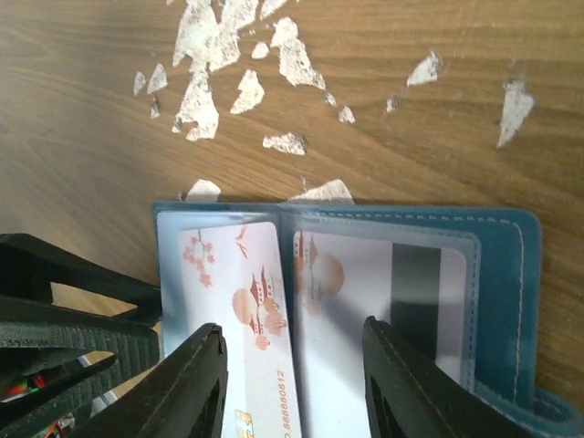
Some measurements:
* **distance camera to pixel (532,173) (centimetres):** 8.1
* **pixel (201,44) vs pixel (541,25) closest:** pixel (541,25)
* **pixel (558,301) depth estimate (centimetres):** 8.0
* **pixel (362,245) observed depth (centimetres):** 10.7
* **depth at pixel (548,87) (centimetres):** 7.8
